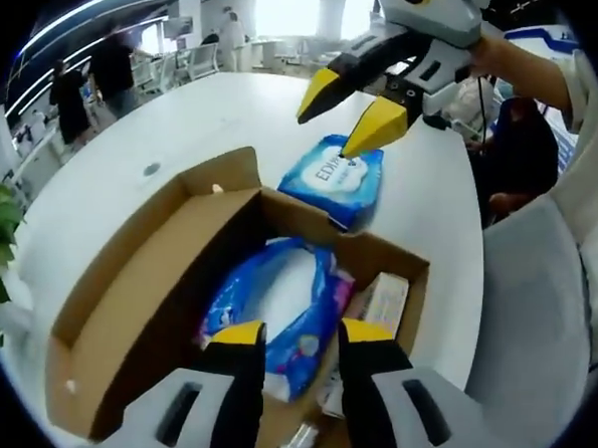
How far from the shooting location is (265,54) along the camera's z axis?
3402mm

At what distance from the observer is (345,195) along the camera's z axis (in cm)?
25.0

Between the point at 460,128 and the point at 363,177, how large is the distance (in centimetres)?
156.0

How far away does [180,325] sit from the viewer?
0.131m

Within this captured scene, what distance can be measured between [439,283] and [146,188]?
1.561ft

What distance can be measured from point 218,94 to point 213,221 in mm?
643

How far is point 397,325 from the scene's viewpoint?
130 mm

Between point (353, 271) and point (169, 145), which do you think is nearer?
point (353, 271)

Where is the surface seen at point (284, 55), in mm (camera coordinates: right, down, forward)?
(-313, -3511, 3399)

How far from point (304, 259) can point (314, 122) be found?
1.259 feet

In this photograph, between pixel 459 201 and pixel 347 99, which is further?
pixel 347 99

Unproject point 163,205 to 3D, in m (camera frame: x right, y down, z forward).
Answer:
(-0.179, -0.025, 0.239)

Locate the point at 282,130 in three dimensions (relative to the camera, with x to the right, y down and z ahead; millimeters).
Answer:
(-35, -199, 418)

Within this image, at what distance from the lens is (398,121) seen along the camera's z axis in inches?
4.14

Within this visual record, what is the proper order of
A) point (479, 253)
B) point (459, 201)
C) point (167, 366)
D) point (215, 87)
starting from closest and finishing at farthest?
1. point (167, 366)
2. point (479, 253)
3. point (459, 201)
4. point (215, 87)

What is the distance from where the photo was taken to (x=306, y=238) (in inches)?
7.32

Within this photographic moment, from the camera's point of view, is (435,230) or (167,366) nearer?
(167,366)

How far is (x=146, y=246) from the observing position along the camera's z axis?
212 mm

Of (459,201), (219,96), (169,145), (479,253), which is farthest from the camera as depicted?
(219,96)

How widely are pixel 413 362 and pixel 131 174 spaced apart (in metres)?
0.549

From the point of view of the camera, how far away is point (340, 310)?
15.7 cm

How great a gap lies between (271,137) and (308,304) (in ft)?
1.132

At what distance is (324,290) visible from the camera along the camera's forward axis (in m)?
0.153
